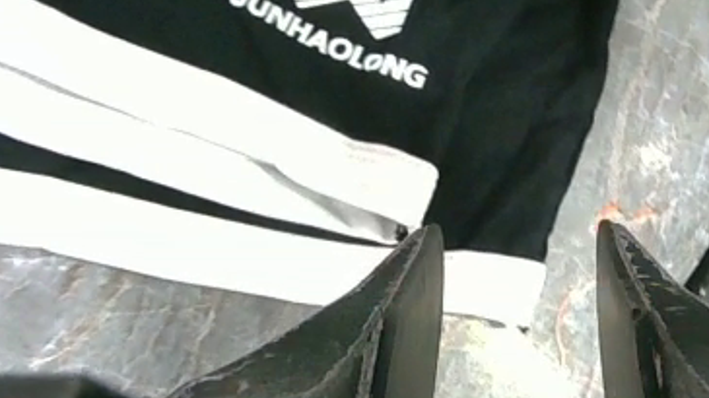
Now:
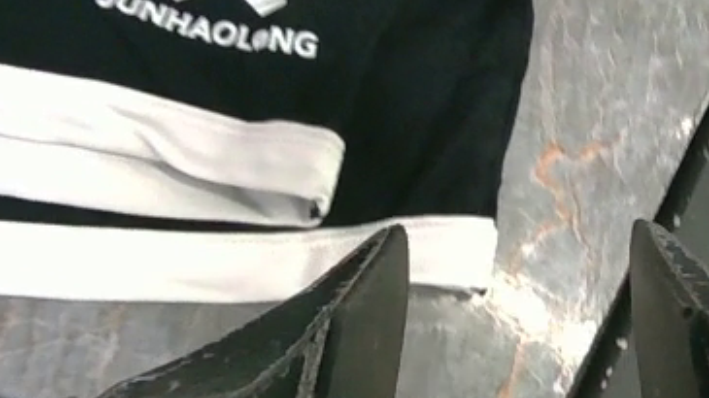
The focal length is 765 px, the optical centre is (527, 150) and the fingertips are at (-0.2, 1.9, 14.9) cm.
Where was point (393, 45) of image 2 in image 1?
[480, 85]
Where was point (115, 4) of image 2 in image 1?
[246, 5]
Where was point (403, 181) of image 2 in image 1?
[474, 216]
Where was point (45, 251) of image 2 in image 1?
[155, 228]
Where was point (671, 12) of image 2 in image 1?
out of view
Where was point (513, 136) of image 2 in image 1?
[573, 188]
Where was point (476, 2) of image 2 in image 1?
[558, 57]
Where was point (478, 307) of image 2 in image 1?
[524, 341]
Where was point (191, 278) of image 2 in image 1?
[280, 276]
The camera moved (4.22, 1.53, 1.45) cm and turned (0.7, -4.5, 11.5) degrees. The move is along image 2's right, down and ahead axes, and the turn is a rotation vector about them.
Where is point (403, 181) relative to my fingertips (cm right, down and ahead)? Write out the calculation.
Same point in image 1: (474, 216)
Lens distortion: small
Corrected for the turn = (474, 216) rotated by (-0.7, 4.5, -11.5) degrees = (549, 228)
Parallax in x = 549 - 403 = 146 px
Pixels from centre = 549 - 527 = 22 px
Depth = (focal length × move right - pixels from centre × move ahead) / parallax = (765 × 4.22 - 22 × 1.45) / 146 = (3228.3 - 31.9) / 146 = 3196.4 / 146 = 21.9 cm
Right of the camera = (x - centre x) × depth / focal length = (403 - 527) × 21.9 / 765 = -3.5 cm
Down from the camera = (y - centre y) × depth / focal length = (181 - 150) × 21.9 / 765 = 0.9 cm
From the fingertips = (right, down, depth) - fingertips = (-3.5, 0.9, 21.9) - (-0.2, 1.9, 14.9) = (-3.3, -1.0, 7.0) cm
Between the fingers? no
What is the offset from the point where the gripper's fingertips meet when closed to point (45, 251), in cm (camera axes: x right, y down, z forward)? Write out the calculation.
Same point in image 1: (155, 228)
Lens distortion: small
Corrected for the turn = (155, 228) rotated by (-0.7, 4.5, -11.5) degrees = (249, 299)
Parallax in x = 249 - 45 = 204 px
Pixels from centre = 249 - 527 = -278 px
Depth = (focal length × move right - pixels from centre × move ahead) / parallax = (765 × 4.22 - (-278) × 1.45) / 204 = (3228.3 - (-403.1)) / 204 = 3631.4 / 204 = 17.8 cm
Right of the camera ≈ -11.4 cm
Down from the camera ≈ 2.4 cm
From the fingertips = (right, down, depth) - fingertips = (-11.4, 2.4, 17.8) - (-0.2, 1.9, 14.9) = (-11.2, 0.5, 2.9) cm
Between the fingers? no
